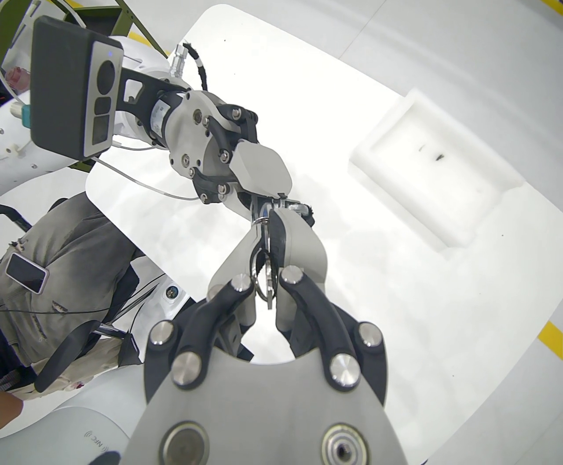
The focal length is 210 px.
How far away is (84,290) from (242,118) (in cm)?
70.4

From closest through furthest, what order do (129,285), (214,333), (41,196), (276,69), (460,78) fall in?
1. (214,333)
2. (276,69)
3. (129,285)
4. (460,78)
5. (41,196)

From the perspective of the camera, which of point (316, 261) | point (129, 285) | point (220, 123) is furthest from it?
point (129, 285)

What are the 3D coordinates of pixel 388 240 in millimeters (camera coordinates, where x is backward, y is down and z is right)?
(-402, 30, 223)

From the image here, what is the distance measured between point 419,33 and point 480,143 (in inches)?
45.32

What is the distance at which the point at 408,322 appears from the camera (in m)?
0.39

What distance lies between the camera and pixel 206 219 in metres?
0.46

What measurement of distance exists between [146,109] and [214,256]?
12.42 inches

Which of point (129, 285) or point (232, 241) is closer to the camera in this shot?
point (232, 241)

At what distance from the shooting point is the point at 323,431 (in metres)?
0.05

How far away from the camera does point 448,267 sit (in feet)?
1.25

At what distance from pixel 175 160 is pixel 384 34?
142.0 cm

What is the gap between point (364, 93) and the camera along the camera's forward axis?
1.379 ft

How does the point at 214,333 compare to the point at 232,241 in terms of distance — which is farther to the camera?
the point at 232,241

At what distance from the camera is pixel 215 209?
0.46m

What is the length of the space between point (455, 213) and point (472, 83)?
111.7 centimetres

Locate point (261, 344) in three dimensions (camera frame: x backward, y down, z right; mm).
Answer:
(-431, 247, -26)

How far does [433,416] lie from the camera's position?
14.44 inches

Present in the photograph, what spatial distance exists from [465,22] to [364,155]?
4.651 ft

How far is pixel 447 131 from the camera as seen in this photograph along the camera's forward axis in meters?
0.36

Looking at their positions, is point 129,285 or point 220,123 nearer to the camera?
point 220,123

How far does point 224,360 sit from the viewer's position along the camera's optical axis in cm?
6.1

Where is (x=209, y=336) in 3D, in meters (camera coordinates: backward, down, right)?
(-0.066, 0.035, -0.020)
